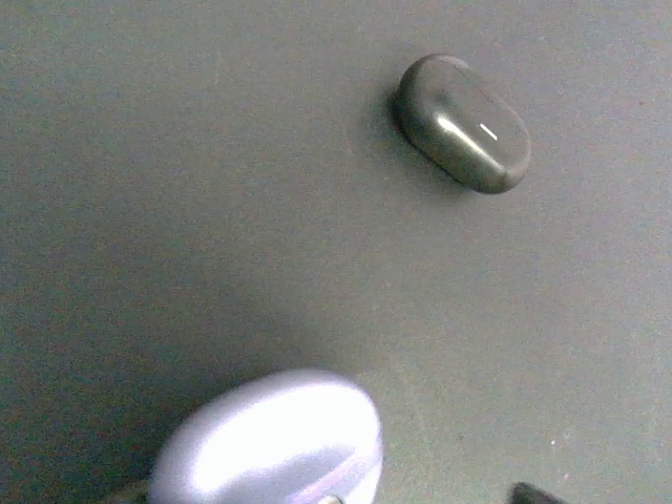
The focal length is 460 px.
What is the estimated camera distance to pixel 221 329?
12.2cm

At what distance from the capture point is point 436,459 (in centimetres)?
15.9

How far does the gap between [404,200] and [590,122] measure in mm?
160

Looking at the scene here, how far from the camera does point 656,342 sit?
26.9 centimetres

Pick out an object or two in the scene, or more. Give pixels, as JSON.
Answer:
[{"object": "lavender charging case", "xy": [268, 441]}]

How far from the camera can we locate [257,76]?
13.9cm

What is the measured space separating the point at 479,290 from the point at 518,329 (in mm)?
29

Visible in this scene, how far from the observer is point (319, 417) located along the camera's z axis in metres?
0.11

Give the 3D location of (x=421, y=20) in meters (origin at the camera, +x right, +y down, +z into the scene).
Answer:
(0.035, -0.094, 0.186)

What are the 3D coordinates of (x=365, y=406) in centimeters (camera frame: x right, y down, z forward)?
(0.8, 4.3, 12.7)

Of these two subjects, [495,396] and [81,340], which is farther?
[495,396]

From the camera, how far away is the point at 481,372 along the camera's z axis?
179mm

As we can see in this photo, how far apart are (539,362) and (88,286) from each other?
0.18 metres

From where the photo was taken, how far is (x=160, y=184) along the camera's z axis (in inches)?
4.66

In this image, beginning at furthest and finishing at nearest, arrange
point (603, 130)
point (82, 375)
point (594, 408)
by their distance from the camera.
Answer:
1. point (603, 130)
2. point (594, 408)
3. point (82, 375)

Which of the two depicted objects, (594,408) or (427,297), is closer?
(427,297)

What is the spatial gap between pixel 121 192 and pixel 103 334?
0.04 meters

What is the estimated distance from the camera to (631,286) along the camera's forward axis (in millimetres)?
260
